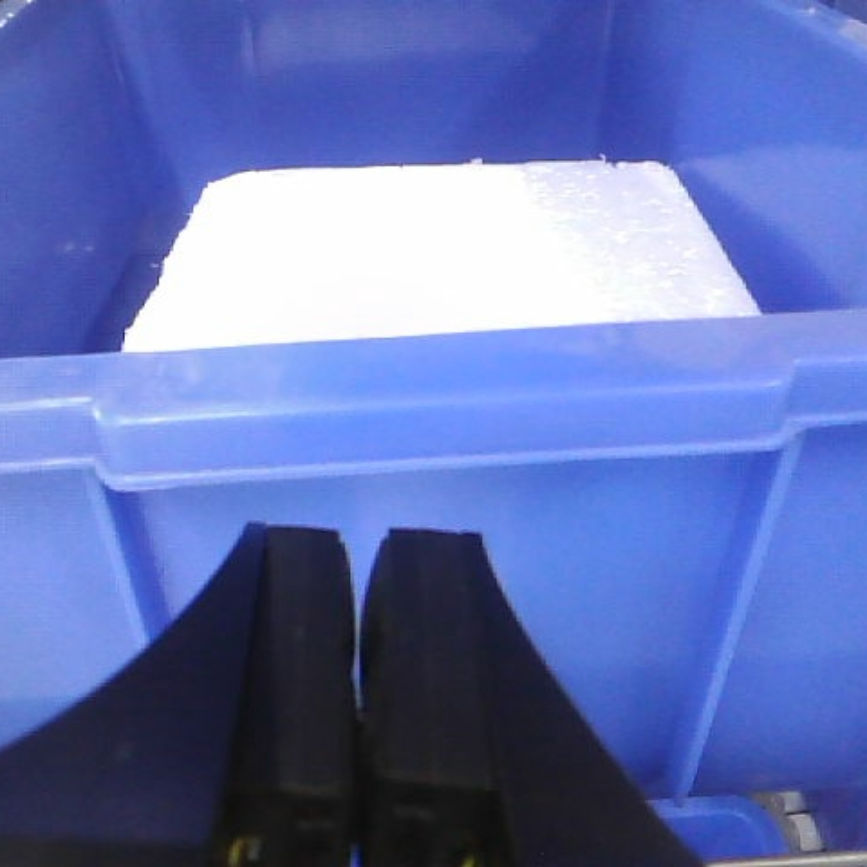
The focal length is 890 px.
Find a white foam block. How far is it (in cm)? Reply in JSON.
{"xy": [438, 244], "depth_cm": 40.2}
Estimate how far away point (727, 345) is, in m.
0.17
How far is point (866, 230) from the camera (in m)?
0.29
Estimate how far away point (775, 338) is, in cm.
16.6
